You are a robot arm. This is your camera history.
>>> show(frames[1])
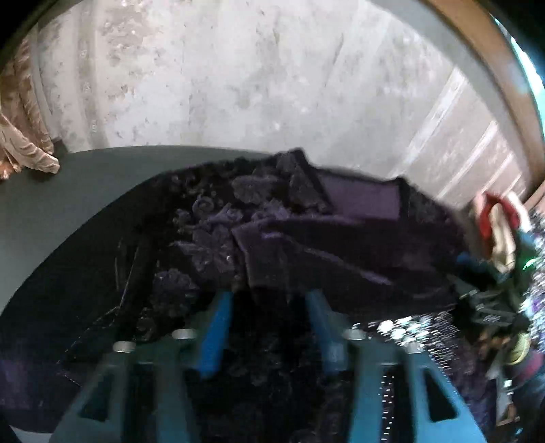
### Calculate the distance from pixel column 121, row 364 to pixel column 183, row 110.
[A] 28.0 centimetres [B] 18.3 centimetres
[A] 28.0 centimetres

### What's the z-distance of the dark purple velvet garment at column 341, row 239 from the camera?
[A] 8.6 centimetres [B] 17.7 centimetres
[B] 17.7 centimetres

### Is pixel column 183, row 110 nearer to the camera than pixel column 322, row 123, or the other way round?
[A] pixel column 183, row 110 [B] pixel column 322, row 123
[A] pixel column 183, row 110

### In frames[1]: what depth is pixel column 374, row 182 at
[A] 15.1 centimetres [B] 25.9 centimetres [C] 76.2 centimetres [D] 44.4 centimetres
[B] 25.9 centimetres

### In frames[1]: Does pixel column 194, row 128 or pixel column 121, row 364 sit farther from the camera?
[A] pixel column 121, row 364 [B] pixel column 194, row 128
[B] pixel column 194, row 128

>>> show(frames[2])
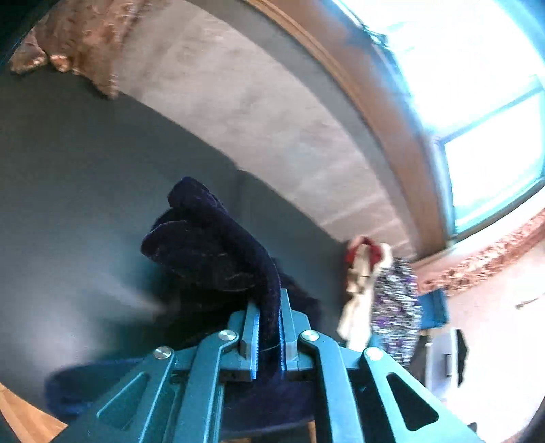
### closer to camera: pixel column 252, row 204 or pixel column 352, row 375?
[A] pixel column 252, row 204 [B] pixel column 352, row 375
[B] pixel column 352, row 375

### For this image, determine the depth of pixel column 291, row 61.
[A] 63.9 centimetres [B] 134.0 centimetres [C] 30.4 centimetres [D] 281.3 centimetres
[C] 30.4 centimetres

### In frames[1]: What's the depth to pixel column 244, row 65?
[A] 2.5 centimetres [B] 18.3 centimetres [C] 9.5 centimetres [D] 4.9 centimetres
[B] 18.3 centimetres

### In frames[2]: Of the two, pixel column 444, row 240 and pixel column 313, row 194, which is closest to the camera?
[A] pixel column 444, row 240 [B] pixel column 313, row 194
[B] pixel column 313, row 194

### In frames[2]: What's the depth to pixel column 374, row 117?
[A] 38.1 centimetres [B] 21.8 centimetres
[A] 38.1 centimetres

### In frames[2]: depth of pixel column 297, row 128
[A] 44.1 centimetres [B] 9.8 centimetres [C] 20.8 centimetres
[A] 44.1 centimetres

